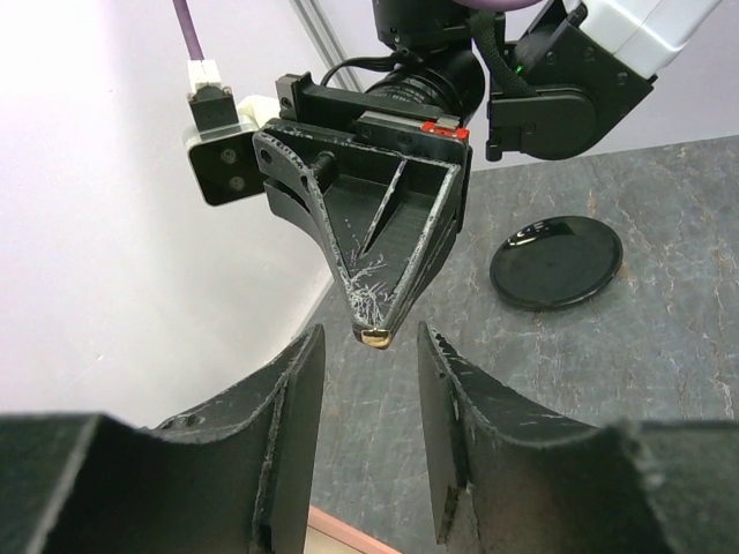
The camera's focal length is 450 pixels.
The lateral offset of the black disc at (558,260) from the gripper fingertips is 9 in right.
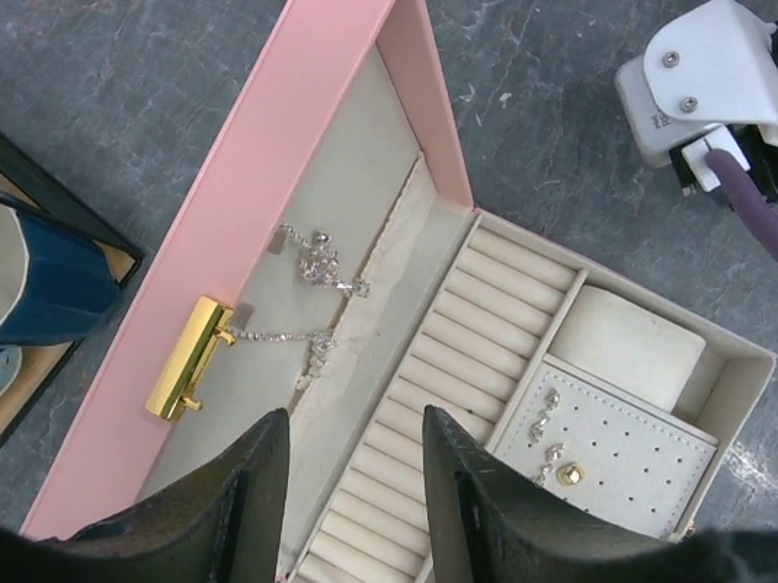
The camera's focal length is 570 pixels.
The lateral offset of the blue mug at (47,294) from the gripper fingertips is 6 in left.
